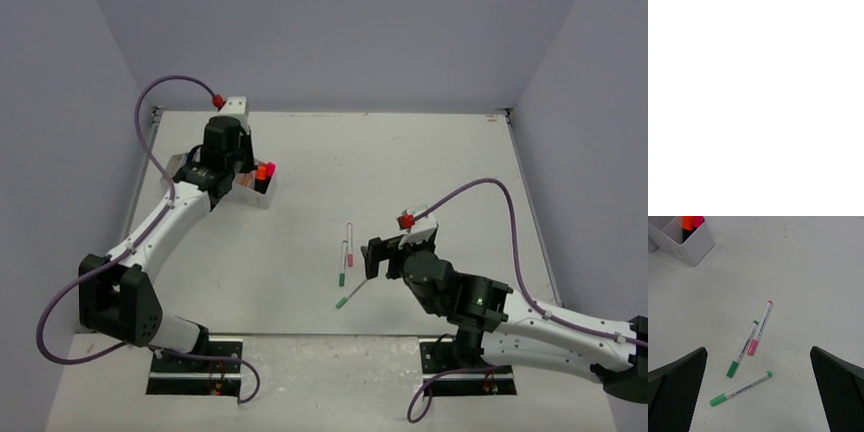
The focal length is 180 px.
Looking at the image, is the green-capped pen at (740, 388) situated on the gripper's left or right? left
Which way is the white organiser at (695, 247), left or right of the gripper jaws? left
How far do the arm's fingertips sit from the pink-capped pen at (760, 326) (mm)? No need to be exact. Say it as you would aloud. two hundred ten millimetres
Would moving the gripper 600 millimetres in its pointing direction leave it still before the white organiser at (695, 247)? True or false? false
Does the TCP fall short of the green-capped pen at (740, 388) after 16 millimetres along its heading? True or false? true
